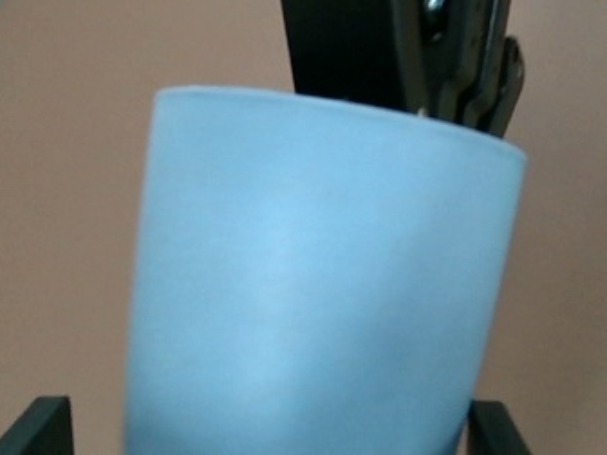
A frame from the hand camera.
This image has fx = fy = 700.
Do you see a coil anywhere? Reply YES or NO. NO
Point to the cup. (x=306, y=354)
What's the distance to the spot at pixel (x=235, y=76) from the camera position? 62.8 cm
What's the distance from my viewpoint to the spot at pixel (x=553, y=53)? 61.3 cm
